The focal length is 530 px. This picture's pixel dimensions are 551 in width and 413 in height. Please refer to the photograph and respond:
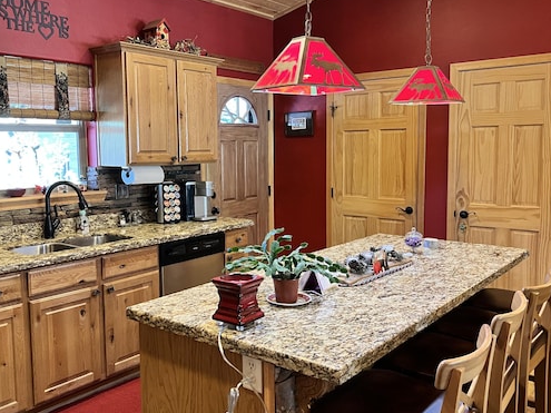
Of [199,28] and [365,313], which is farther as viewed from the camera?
[199,28]

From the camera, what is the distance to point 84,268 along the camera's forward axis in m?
3.20

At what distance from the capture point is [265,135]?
5.63 m

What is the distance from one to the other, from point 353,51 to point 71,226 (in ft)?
9.93

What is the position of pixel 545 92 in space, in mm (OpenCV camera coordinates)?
(2061, -867, 4125)

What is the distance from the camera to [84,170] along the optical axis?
4.02 meters

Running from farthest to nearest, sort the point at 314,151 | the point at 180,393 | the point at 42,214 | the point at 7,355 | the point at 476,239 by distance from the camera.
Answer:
the point at 314,151
the point at 476,239
the point at 42,214
the point at 7,355
the point at 180,393

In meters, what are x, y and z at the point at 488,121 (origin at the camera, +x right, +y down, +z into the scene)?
(1.73, -0.69, 4.39)

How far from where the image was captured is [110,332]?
3401 mm

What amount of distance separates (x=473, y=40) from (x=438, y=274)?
257 centimetres

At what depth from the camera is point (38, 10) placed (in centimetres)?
354

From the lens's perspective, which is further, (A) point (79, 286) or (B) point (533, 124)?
(B) point (533, 124)

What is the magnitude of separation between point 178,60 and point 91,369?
2.32 metres

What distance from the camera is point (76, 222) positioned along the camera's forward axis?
12.6 ft

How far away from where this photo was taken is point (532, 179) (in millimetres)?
4238

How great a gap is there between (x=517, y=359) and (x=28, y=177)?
10.5 ft

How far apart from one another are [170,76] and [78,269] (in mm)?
1678

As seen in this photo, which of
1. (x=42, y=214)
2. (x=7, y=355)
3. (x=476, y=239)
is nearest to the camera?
(x=7, y=355)

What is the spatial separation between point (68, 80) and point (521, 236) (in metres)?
3.67

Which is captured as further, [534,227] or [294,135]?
[294,135]

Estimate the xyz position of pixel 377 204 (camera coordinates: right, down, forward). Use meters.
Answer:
(0.97, -0.02, 5.07)

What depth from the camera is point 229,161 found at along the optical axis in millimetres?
5177

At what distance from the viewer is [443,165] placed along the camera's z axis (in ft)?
15.3
